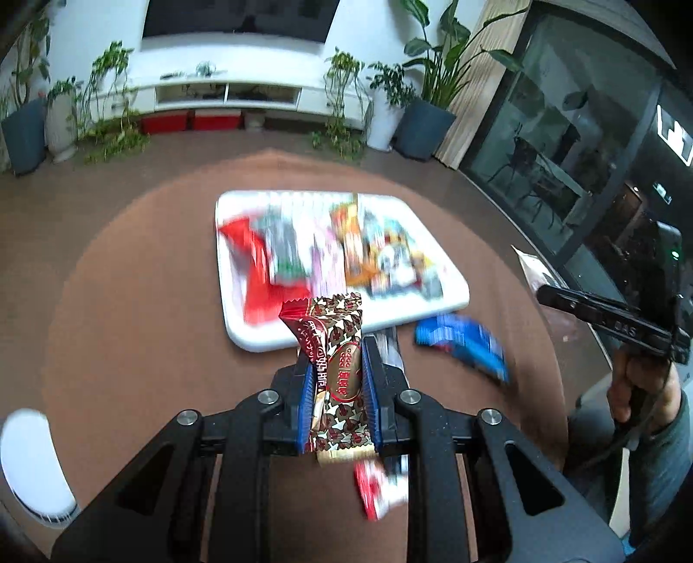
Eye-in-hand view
the point at (472, 98) distance from viewpoint (m) = 1.84
the point at (510, 222) observed depth (m) = 2.11
farther item, the point at (530, 108) vs the point at (184, 166) = point at (530, 108)
